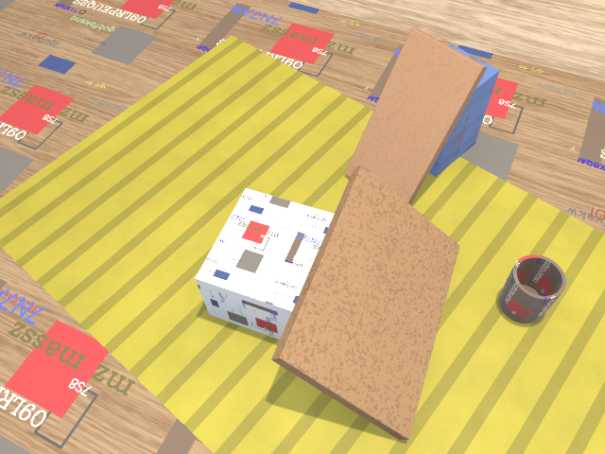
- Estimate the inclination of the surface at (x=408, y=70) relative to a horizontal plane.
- ~60 deg
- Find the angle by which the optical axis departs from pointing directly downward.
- ~35 deg
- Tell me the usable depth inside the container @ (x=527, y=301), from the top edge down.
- ~3.5 cm
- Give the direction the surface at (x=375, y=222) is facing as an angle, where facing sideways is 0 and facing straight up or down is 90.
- ~53 deg
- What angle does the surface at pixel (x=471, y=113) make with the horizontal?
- ~90 deg
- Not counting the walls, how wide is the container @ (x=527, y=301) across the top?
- ~2.8 cm
